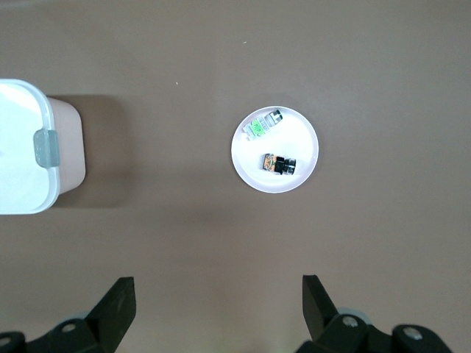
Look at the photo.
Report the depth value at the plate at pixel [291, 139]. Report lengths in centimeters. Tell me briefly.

The plate at pixel [291, 139] lies at roughly 61.4 centimeters from the camera.

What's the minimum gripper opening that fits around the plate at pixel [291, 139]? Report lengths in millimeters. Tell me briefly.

For the plate at pixel [291, 139], the width is 185 millimeters.

